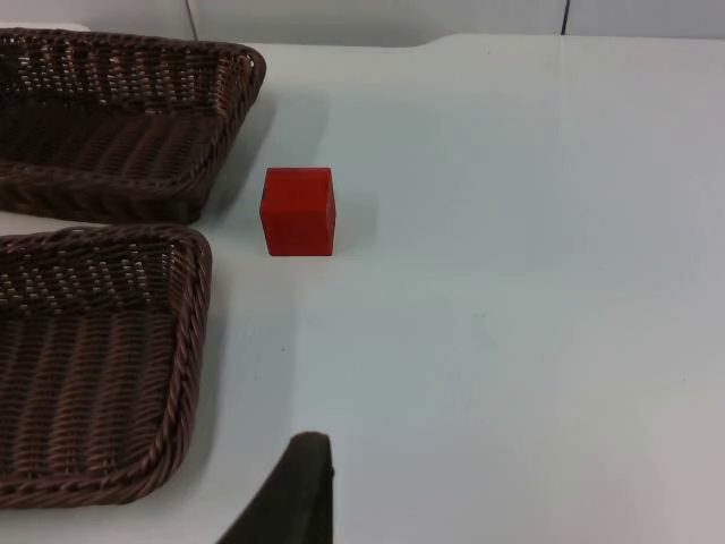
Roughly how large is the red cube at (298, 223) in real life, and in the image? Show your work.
Actual size ≈ 6.6 cm
Edge pixels: (298, 168), (298, 255)
Apparent size = 255 - 168 = 87 px
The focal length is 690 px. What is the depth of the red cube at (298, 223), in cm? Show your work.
Depth = focal length · actual size / apparent size = 690 · 6.6 / 87 = 52.3 cm
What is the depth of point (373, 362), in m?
0.46
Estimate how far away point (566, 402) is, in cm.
43.6
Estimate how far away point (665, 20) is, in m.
0.68
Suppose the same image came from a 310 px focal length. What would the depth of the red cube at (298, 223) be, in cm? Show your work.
Depth = focal length · actual size / apparent size = 310 · 6.6 / 87 = 23.5 cm
